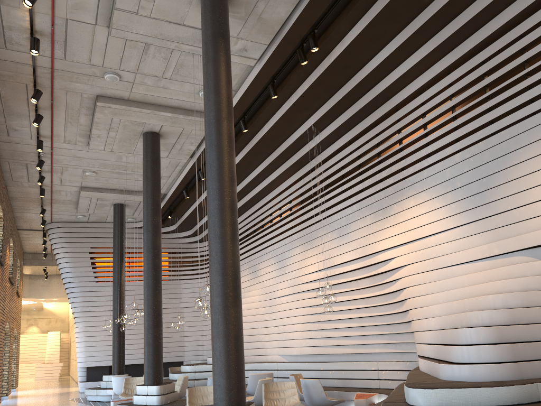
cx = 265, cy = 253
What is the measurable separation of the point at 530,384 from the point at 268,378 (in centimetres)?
498

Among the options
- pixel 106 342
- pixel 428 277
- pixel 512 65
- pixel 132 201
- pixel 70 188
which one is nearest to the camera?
pixel 512 65

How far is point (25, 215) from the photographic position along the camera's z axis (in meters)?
16.0

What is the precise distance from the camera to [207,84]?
5.90 m

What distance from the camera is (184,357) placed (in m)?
17.3

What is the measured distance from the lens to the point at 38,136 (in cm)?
1019

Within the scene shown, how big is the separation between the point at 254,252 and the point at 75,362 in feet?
49.2

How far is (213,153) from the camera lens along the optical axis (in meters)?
5.70

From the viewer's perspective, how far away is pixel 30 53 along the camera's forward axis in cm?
746

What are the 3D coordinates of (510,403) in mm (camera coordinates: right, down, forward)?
(2153, 1319, 4093)

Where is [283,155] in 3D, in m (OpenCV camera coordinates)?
(0.43, -2.24, 10.70)

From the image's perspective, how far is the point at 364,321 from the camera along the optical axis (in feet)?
30.8

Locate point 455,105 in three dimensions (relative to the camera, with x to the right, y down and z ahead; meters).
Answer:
(2.82, -2.19, 6.90)

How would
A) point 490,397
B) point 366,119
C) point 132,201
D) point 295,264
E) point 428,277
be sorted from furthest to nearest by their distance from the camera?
point 132,201 → point 295,264 → point 366,119 → point 428,277 → point 490,397

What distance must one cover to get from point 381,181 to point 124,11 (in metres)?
4.94

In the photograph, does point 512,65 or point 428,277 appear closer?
point 512,65

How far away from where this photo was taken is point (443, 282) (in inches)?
266

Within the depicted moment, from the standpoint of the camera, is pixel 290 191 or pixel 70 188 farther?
pixel 70 188

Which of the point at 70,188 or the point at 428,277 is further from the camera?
the point at 70,188

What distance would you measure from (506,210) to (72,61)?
7.05 m

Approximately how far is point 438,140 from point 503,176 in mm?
1488

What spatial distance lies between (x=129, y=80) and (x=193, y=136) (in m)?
2.25

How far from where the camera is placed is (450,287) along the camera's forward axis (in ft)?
21.7
